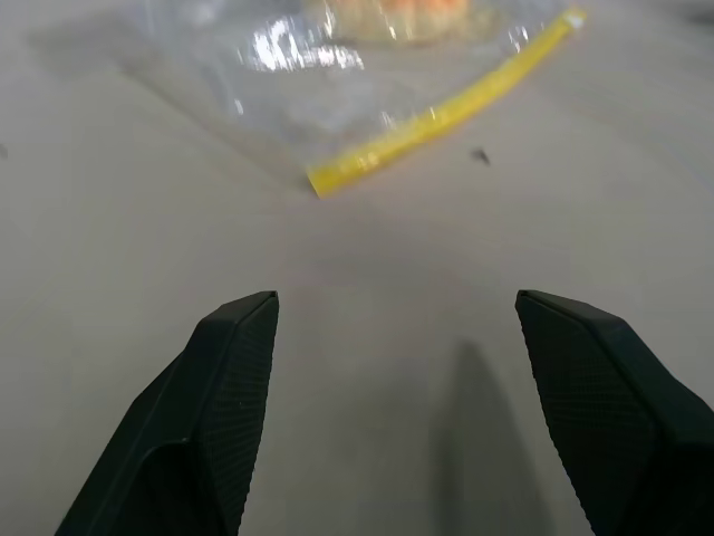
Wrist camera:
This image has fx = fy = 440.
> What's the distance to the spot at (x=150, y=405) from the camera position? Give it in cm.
Roughly 6.3 cm.
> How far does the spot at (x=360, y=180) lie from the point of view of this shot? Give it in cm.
That's 15.3 cm.
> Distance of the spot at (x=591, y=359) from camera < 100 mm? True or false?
true
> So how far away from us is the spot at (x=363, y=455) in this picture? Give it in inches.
I'd estimate 3.6 in.
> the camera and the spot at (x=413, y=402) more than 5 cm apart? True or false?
true
